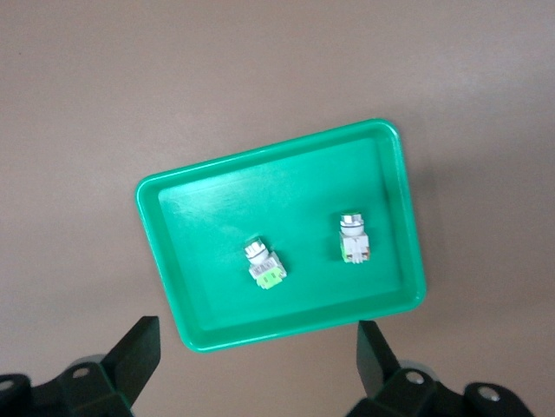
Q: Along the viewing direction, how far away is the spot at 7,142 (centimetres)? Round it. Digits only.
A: 44
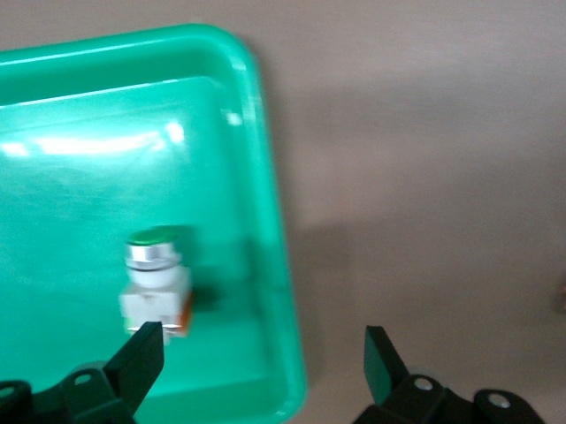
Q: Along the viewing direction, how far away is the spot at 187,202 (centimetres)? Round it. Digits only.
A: 21
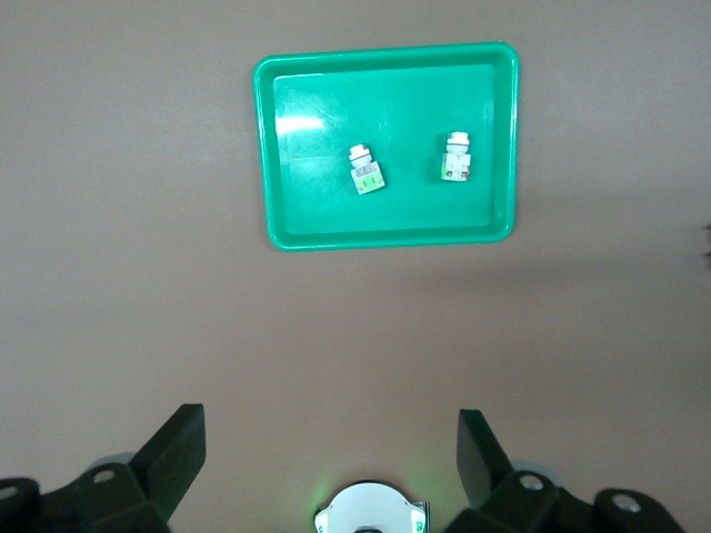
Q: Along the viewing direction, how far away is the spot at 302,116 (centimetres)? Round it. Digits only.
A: 58
